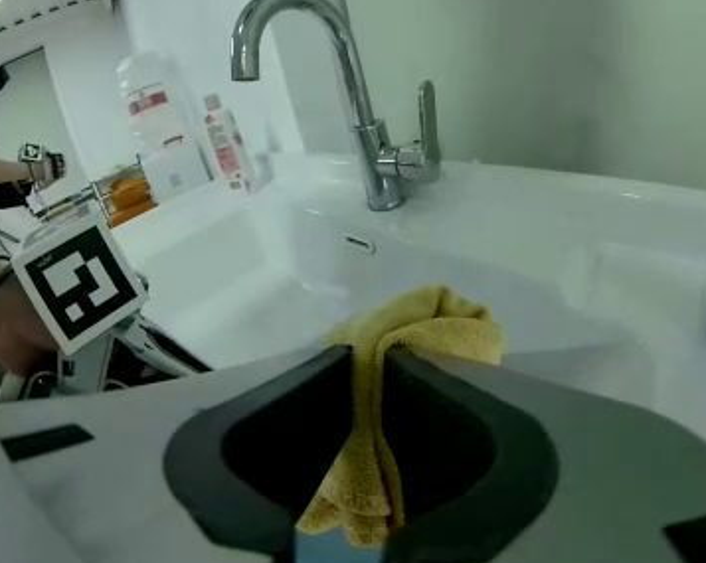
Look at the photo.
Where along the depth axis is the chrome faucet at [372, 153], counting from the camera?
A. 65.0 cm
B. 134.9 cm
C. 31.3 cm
C

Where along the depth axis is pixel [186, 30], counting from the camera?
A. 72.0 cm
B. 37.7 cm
A

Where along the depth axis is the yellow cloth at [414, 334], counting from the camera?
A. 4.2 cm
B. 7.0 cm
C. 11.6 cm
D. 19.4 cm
C

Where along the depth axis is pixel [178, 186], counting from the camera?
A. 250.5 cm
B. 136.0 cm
B

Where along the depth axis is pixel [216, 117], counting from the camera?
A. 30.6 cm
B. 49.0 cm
B

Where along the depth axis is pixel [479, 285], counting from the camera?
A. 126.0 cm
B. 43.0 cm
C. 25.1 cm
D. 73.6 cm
C

